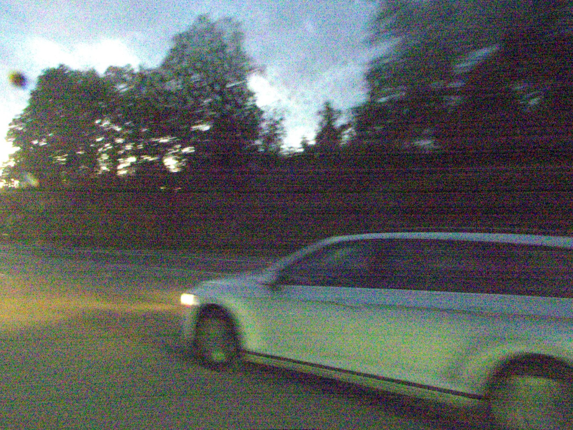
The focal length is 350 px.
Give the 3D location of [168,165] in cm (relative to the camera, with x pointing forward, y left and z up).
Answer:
(4550, 1524, 616)

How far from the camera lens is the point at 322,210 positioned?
928 inches

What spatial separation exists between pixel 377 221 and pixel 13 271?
17143mm

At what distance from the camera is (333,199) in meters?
23.8

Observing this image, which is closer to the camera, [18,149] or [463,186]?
[463,186]

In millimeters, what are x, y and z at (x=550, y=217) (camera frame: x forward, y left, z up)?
(16802, -12554, -114)

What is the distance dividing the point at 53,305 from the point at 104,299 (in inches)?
34.6

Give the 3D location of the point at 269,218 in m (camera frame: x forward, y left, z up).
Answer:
(25.40, 1.19, -0.26)

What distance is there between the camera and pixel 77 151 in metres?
58.6

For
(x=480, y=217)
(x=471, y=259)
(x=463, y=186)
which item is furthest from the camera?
(x=463, y=186)

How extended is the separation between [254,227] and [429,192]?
1191cm

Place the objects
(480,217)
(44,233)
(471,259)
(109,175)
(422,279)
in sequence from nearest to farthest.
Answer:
(471,259) < (422,279) < (480,217) < (44,233) < (109,175)

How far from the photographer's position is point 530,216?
672 inches

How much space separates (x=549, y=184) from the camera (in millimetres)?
17237

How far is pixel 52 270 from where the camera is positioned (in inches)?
460

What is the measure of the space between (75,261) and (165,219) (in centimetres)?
1680

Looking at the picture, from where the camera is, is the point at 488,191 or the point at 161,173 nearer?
the point at 488,191

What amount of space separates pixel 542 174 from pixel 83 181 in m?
63.5

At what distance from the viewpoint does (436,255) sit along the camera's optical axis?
9.05 ft

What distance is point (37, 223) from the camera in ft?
144

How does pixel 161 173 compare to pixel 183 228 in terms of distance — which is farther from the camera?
pixel 161 173

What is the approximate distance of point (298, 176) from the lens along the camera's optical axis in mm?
34861

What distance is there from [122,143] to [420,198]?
47.4 m
